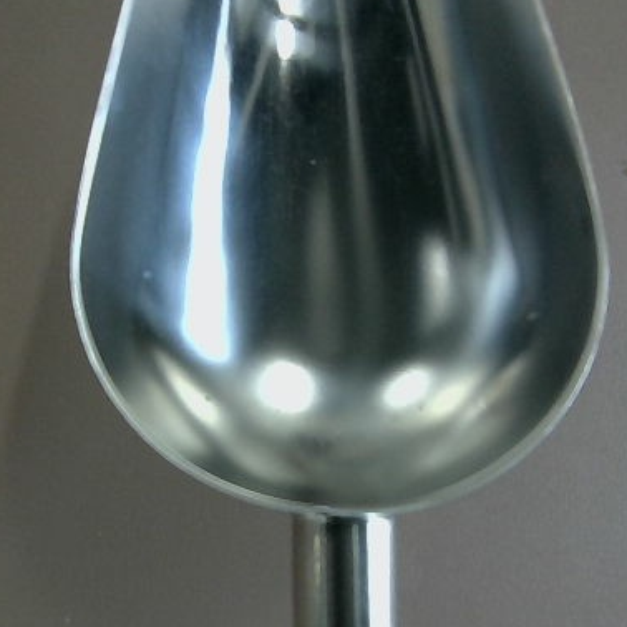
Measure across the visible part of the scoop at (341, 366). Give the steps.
Real size ≈ 9.6 cm
Opposite edges: (93, 366), (588, 366)
Size in the image = 588 - 93 = 495 px
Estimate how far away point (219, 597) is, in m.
0.231
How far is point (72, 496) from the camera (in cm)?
23.0
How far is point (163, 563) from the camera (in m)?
0.230
